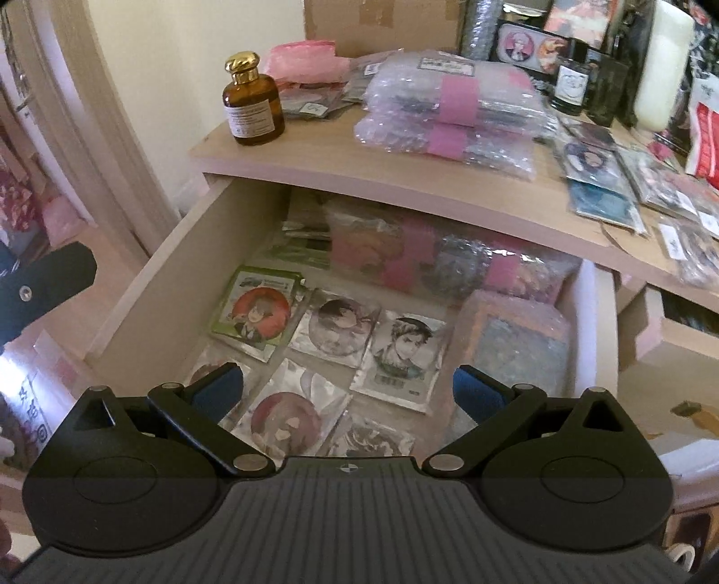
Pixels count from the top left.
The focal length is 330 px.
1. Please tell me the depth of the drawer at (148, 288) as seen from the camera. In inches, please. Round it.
About 9 in
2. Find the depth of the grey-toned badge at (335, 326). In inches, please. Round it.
About 11 in
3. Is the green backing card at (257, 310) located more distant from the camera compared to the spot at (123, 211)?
No
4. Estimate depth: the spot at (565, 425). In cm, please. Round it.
About 6 cm
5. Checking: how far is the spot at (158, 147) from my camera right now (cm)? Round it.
About 61 cm
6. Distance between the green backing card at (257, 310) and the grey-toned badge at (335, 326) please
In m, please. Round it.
About 0.07 m
